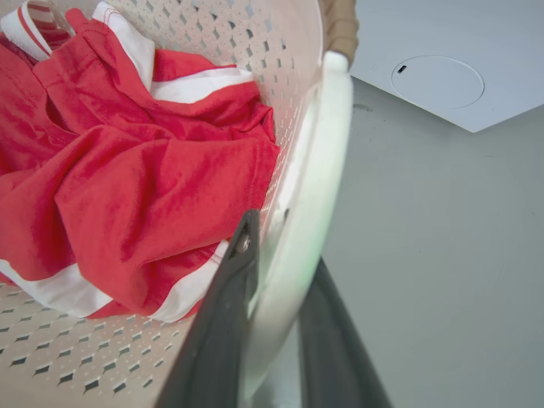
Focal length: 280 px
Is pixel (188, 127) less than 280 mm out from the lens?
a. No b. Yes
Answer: b
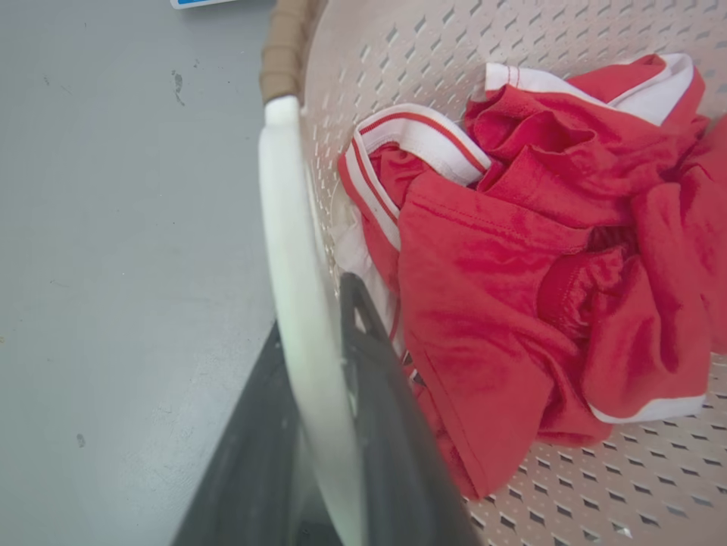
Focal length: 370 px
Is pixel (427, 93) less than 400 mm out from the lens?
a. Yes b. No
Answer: a
